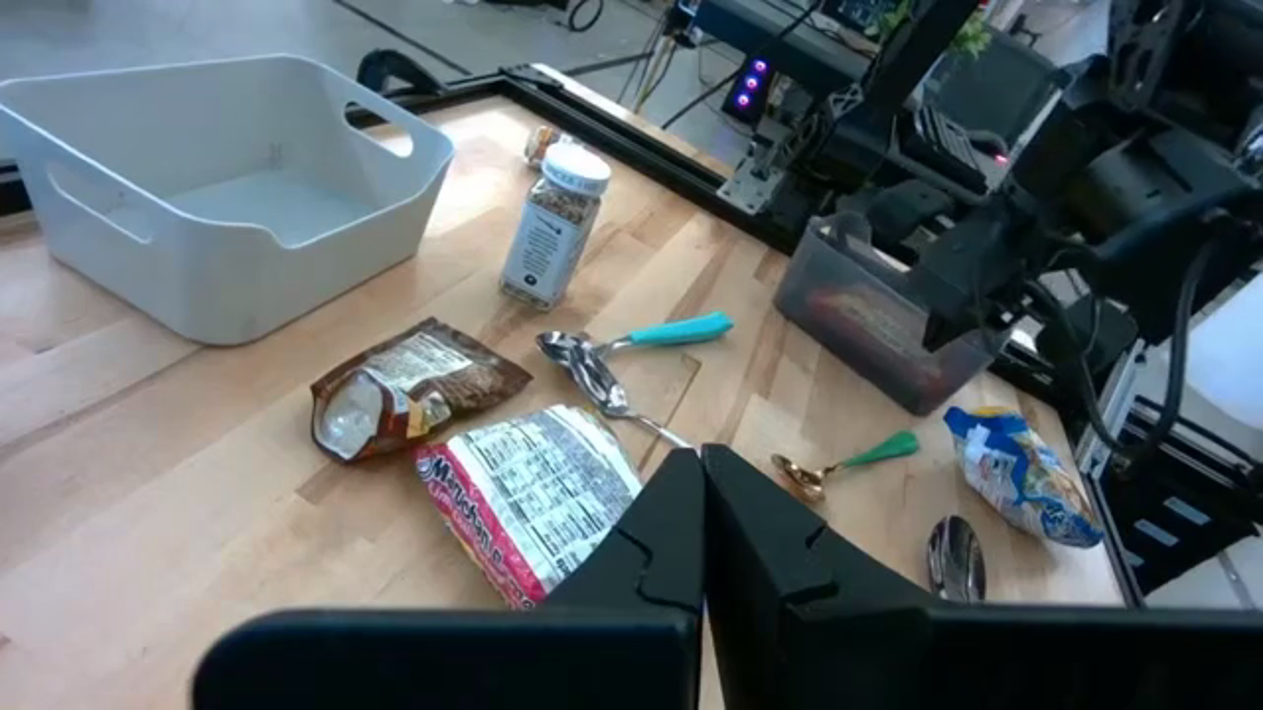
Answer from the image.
### what length is the small bottle seen at (x=563, y=198)
Answer in inches.
4 inches.

### which is deeper the white bin or the brown packet
The white bin.

### Say how far the brown packet seen at (x=427, y=377) is from the white bin seen at (x=225, y=206). Answer in inches.
8 inches.

### How far back from the lens is the small bottle seen at (x=563, y=198) in inches?
16 inches.

